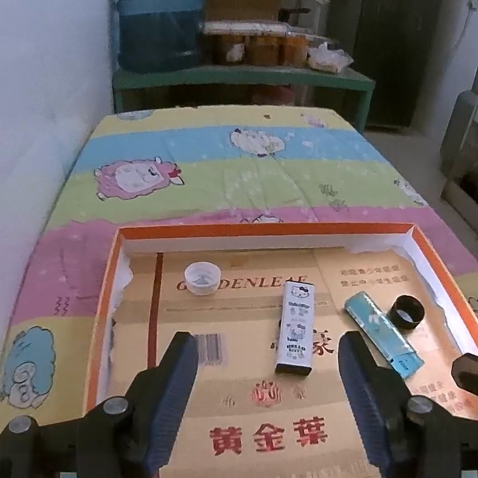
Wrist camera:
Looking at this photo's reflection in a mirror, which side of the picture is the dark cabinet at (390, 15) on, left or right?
Left.
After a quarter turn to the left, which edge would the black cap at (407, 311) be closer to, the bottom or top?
Top.
